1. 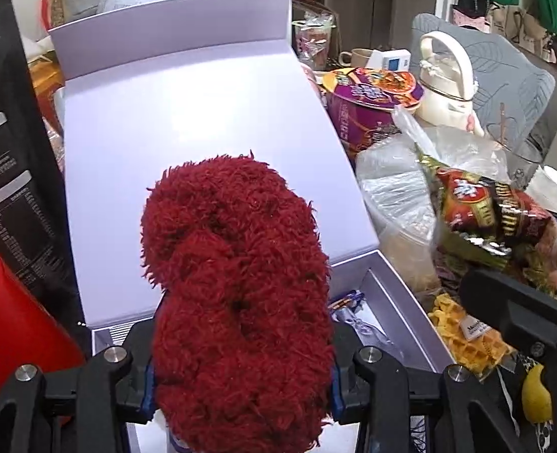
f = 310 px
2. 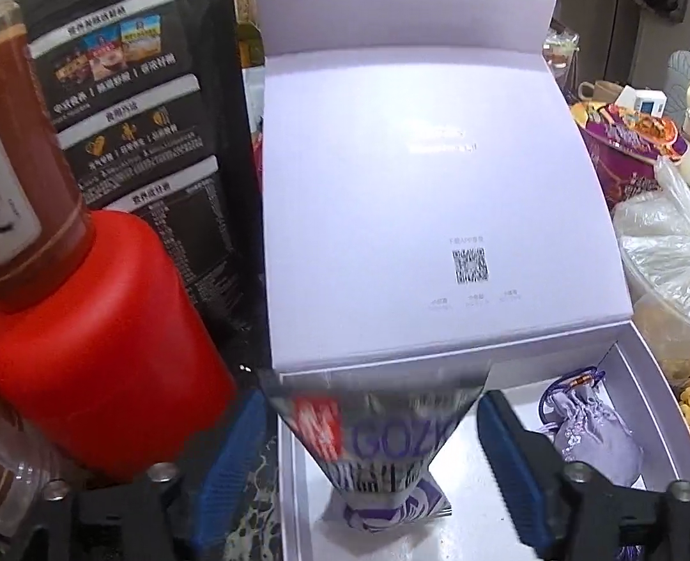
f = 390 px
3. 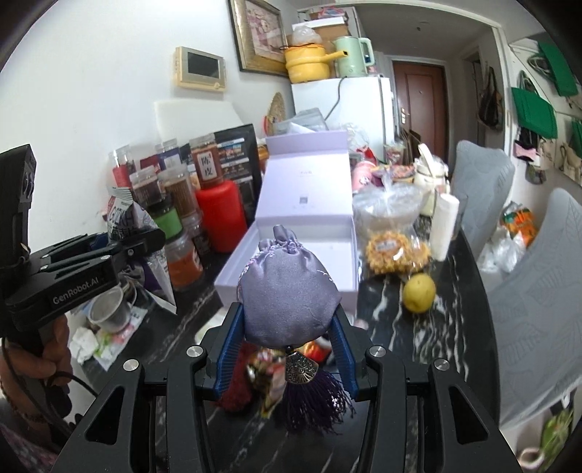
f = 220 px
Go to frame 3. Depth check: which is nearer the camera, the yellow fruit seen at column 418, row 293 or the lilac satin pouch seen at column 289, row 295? lilac satin pouch
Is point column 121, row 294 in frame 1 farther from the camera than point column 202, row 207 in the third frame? nope
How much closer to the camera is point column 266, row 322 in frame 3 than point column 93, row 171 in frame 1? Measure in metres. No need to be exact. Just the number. 0.09
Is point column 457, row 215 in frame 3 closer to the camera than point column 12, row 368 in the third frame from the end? nope
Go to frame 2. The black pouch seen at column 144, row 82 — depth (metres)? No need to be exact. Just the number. 0.16
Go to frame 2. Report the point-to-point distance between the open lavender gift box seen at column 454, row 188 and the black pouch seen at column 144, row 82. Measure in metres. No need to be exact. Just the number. 0.18
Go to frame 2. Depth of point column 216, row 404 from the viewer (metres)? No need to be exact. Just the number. 0.18
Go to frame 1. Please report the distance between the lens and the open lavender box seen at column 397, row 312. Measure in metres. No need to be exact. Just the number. 0.22
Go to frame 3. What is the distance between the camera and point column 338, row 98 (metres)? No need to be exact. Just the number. 0.90
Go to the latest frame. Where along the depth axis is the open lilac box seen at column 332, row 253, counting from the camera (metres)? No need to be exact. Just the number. 0.45
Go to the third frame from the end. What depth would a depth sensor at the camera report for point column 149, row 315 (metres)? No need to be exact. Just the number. 0.19
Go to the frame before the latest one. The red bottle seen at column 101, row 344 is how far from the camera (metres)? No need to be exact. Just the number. 0.11
